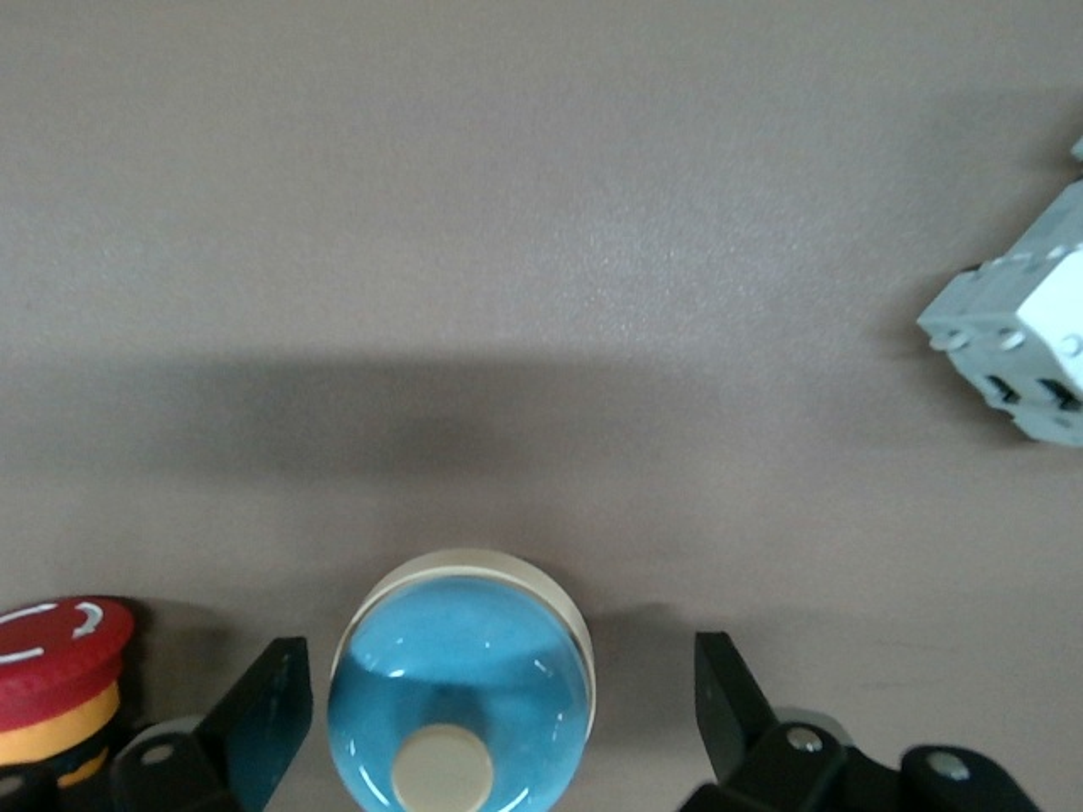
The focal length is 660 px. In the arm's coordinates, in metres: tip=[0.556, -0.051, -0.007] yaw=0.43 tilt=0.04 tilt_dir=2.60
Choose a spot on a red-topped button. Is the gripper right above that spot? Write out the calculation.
Red-topped button: at (61, 647)
Spot straight below the gripper: (501, 646)
Error right in the picture: about -0.094 m
Error up in the picture: about 0.011 m
Picture right, in the arm's axes = (cos(yaw), sin(yaw)) = (cos(0.43), sin(0.43)) = (0.909, 0.417)
Picture up, in the arm's axes = (-sin(yaw), cos(yaw)) = (-0.417, 0.909)
Move = error right * picture right + error up * picture up = -0.094 * (0.909, 0.417) + 0.011 * (-0.417, 0.909) = (-0.090, -0.029) m
New position = tip + move = (0.556, -0.051) + (-0.090, -0.029) = (0.466, -0.080) m
Length of the move = sqrt((-0.090)^2 + (-0.029)^2) = 0.095 m
Lined up (within 0.02 m)? 0.095 >= 0.02, so no
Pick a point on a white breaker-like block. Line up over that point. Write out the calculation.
White breaker-like block: at (1006, 320)
Spot straight below the gripper: (501, 646)
Error right in the picture: about 0.102 m
Error up in the picture: about 0.079 m
Picture right, in the arm's axes = (cos(yaw), sin(yaw)) = (cos(0.43), sin(0.43)) = (0.909, 0.417)
Picture up, in the arm's axes = (-sin(yaw), cos(yaw)) = (-0.417, 0.909)
Move = error right * picture right + error up * picture up = 0.102 * (0.909, 0.417) + 0.079 * (-0.417, 0.909) = (0.060, 0.114) m
New position = tip + move = (0.556, -0.051) + (0.060, 0.114) = (0.616, 0.063) m
Length of the move = sqrt(0.060^2 + 0.114^2) = 0.129 m
Lined up already (within 0.02 m)? 0.129 >= 0.02, so no
